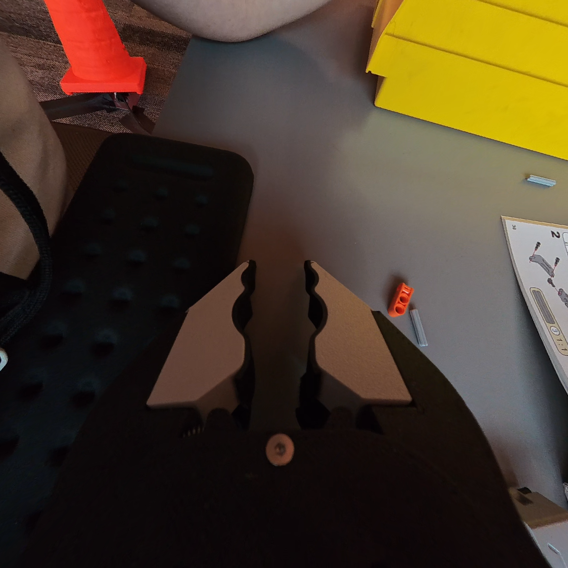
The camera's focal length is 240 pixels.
the small orange brick at 401,299 camera range: 16 cm
true distance the grey table at 307,153 to the yellow bin at 476,77: 13 cm
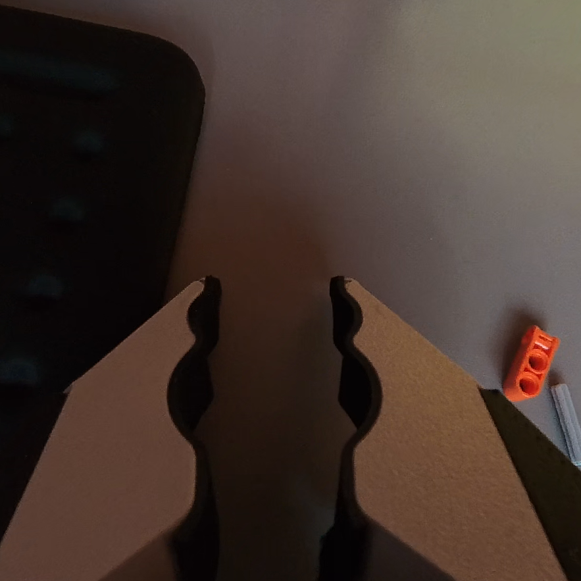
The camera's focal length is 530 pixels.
the spot at pixel 566,245 camera range: 18 cm
true distance the grey table at 336,5 to the short grey pin at 568,423: 17 cm
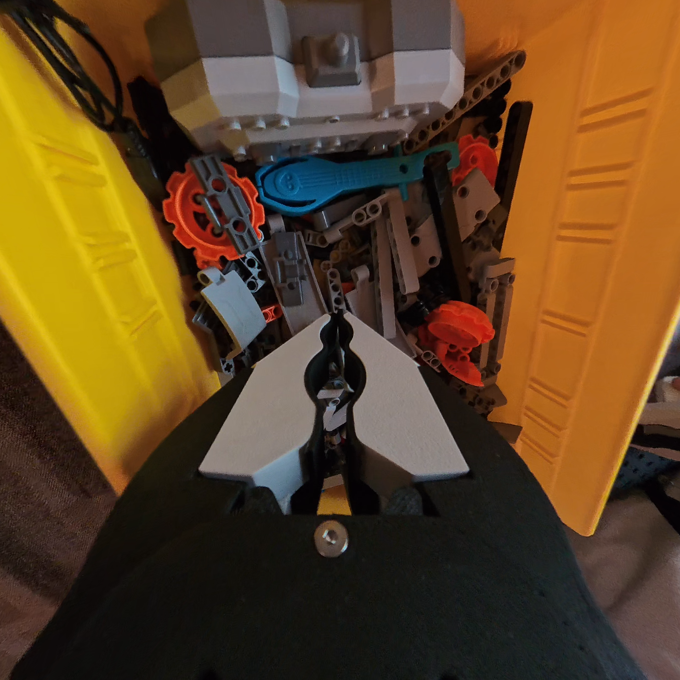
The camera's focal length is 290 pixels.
the large grey-white block at 312,73 camera range: 9 cm
true distance the spot at pixel 384,125 to the large grey-white block at 312,73: 3 cm
